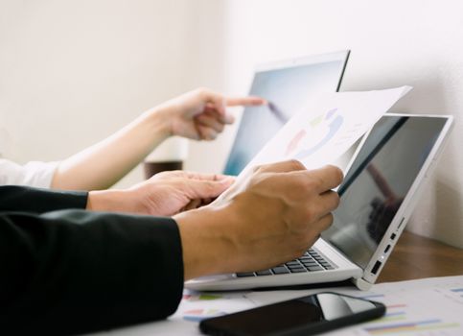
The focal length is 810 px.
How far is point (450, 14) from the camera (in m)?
1.05
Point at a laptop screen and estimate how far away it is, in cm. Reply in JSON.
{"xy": [380, 181], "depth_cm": 97.6}
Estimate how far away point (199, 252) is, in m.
0.81
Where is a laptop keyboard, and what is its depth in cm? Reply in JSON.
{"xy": [296, 266], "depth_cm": 89.9}
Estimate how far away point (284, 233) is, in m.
0.85
